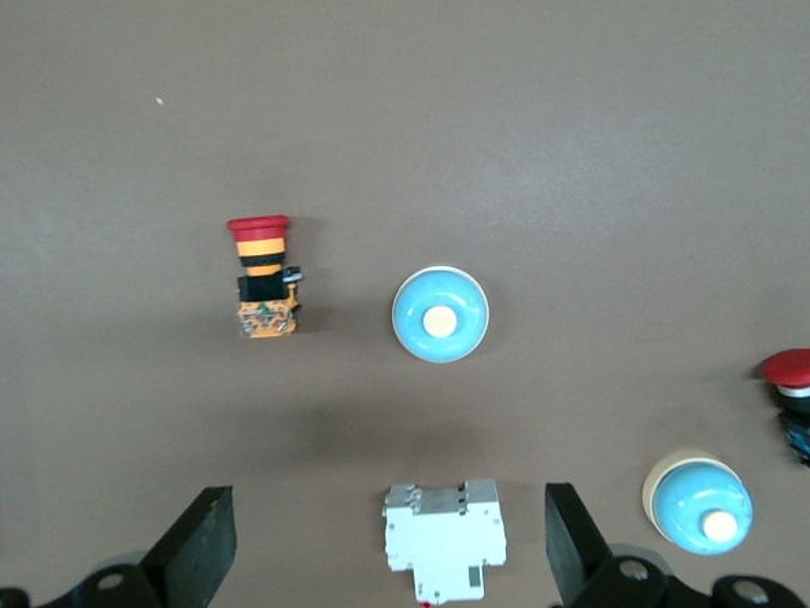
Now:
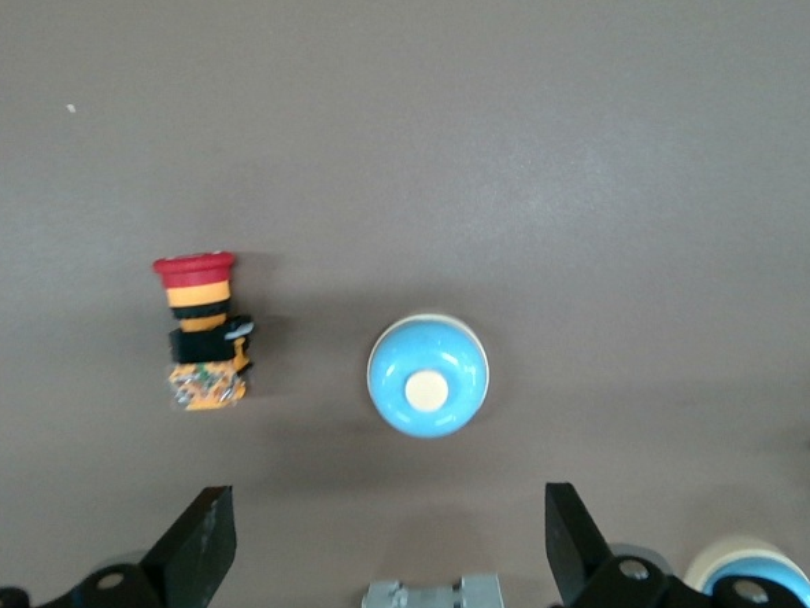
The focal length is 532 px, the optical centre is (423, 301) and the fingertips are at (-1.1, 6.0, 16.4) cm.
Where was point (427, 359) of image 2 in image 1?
[440, 299]
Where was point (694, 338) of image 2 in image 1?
[653, 288]
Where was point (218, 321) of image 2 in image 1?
[276, 269]
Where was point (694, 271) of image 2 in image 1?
[654, 234]
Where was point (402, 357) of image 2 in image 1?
[420, 297]
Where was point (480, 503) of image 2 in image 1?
[480, 419]
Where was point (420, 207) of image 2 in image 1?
[435, 182]
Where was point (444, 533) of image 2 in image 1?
[452, 444]
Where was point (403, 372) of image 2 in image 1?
[421, 308]
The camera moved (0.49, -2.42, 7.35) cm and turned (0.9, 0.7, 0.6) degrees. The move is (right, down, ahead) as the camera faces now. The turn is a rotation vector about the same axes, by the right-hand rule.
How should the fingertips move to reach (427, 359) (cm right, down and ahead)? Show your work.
Same point in image 1: (440, 299)
Lens distortion: small
Without the rotation = (440, 299) rotated by (-0.9, -0.7, -0.6) degrees = (434, 307)
Disparity in y = 307 - 359 = -52 px
Pixels from centre = 307 - 301 = 6 px
Depth = (focal length · move down - pixels from centre · move ahead) / disparity = (532 · (-2.42) - 6 · 7.35) / (-52) = (-1287.44 - 44.1) / (-52) = -1331.54 / (-52) = 25.6 cm
Right of the camera = (x - centre x) · depth / focal length = (427 - 423) · 25.6 / 532 = 0.2 cm
Down from the camera = (y - centre y) · depth / focal length = (359 - 301) · 25.6 / 532 = 2.8 cm
From the fingertips = (right, down, depth) - fingertips = (0.2, 2.8, 25.6) - (-1.1, 6.0, 16.4) = (1.3, -3.2, 9.2) cm
Would closing now pinch that exact spot? no
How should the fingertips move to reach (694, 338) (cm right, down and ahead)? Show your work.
Same point in image 1: (653, 288)
Lens distortion: small
Without the rotation = (653, 288) rotated by (-0.9, -0.7, -0.6) degrees = (645, 294)
Disparity in x = 645 - 694 = -49 px
Pixels from centre = 645 - 423 = 222 px
Depth = (focal length · move right - pixels from centre · move ahead) / disparity = (532 · 0.49 - 222 · 7.35) / (-49) = (260.68 - 1631.7) / (-49) = -1371.02 / (-49) = 28.0 cm
Right of the camera = (x - centre x) · depth / focal length = (694 - 423) · 28.0 / 532 = 14.3 cm
Down from the camera = (y - centre y) · depth / focal length = (338 - 301) · 28.0 / 532 = 1.9 cm
From the fingertips = (right, down, depth) - fingertips = (14.3, 1.9, 28.0) - (-1.1, 6.0, 16.4) = (15.4, -4.1, 11.6) cm
Would closing now pinch that exact spot? no
